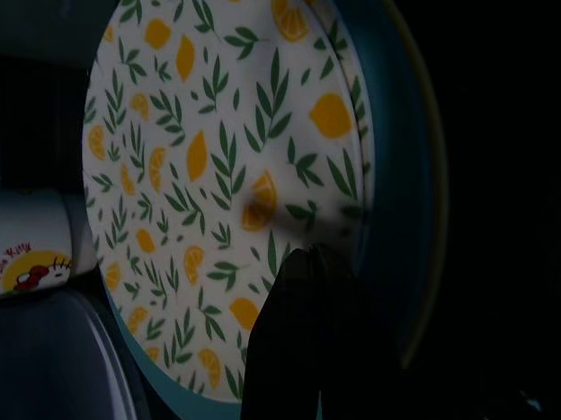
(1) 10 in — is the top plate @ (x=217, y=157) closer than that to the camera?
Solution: Yes
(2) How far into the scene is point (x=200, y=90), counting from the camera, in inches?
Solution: 5.5 in
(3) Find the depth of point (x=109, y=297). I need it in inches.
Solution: 8.1 in
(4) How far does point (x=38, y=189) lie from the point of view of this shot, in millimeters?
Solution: 278 mm
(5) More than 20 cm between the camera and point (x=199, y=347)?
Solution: No
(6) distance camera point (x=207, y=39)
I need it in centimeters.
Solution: 13.3 cm
